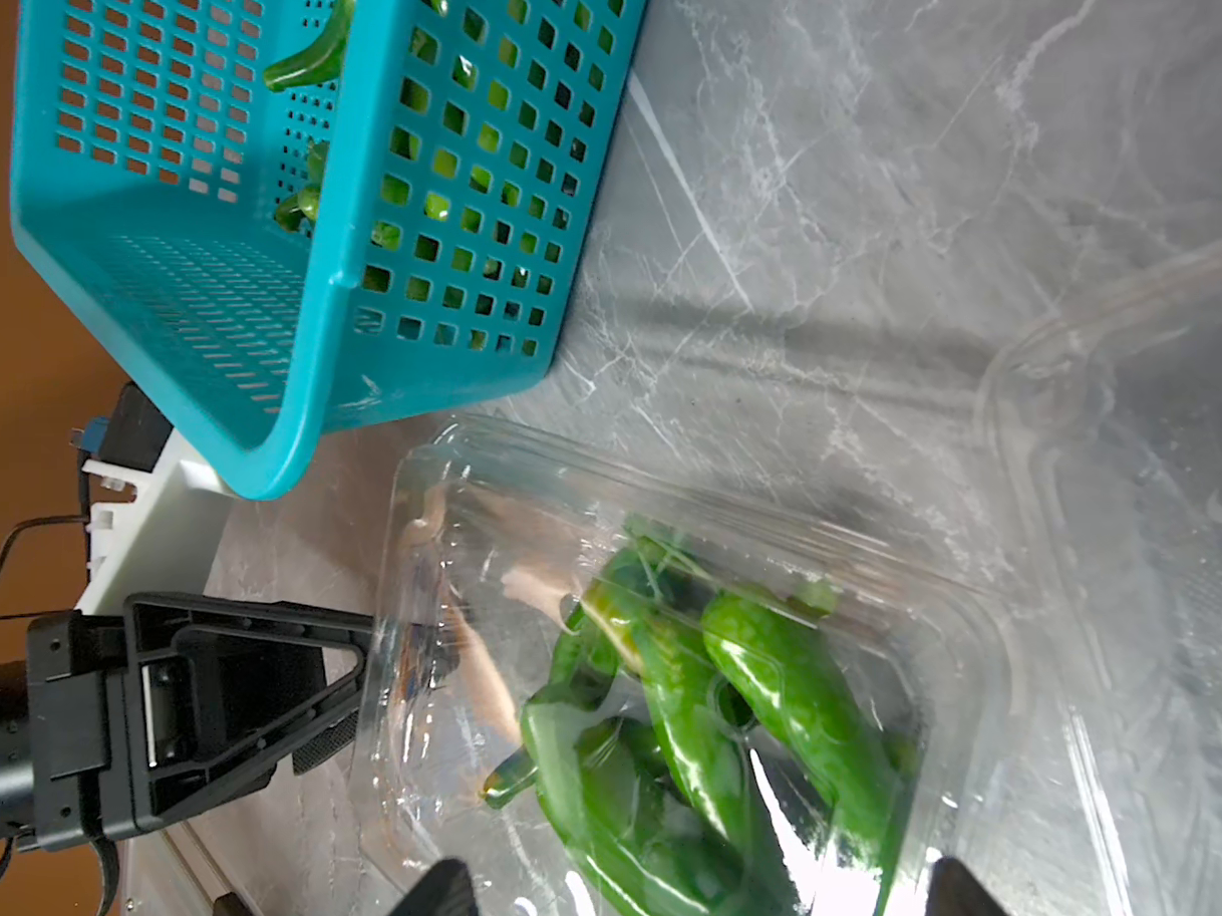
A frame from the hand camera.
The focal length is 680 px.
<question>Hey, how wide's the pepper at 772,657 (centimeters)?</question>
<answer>2.1 cm.</answer>
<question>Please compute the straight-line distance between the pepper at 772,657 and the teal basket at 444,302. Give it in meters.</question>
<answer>0.138 m.</answer>
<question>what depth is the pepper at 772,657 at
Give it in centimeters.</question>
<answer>16.4 cm.</answer>
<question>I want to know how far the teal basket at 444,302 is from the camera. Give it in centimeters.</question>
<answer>20.4 cm.</answer>
